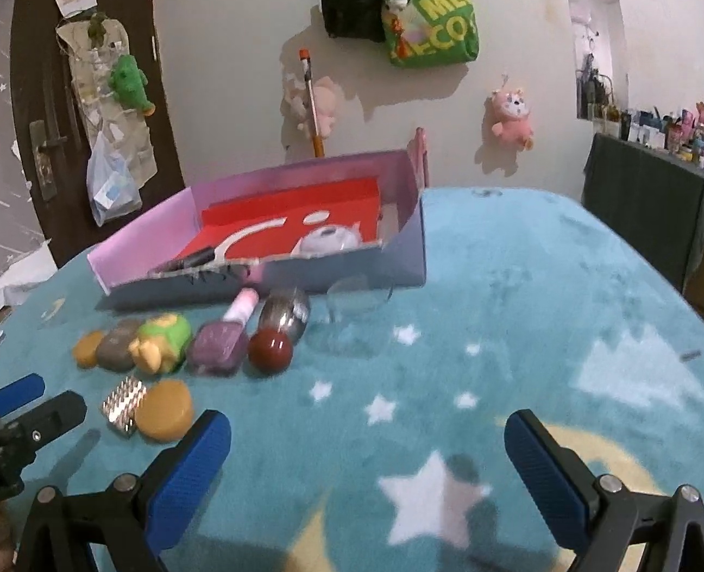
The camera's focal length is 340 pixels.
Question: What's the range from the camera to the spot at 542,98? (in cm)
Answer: 102.3 centimeters

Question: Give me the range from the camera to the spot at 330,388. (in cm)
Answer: 17.0 centimeters

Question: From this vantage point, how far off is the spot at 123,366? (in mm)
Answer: 199 millimeters

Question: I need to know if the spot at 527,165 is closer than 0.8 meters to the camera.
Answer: no

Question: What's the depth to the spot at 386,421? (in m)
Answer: 0.145 meters

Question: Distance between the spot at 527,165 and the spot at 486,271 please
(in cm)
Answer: 122.8 centimeters

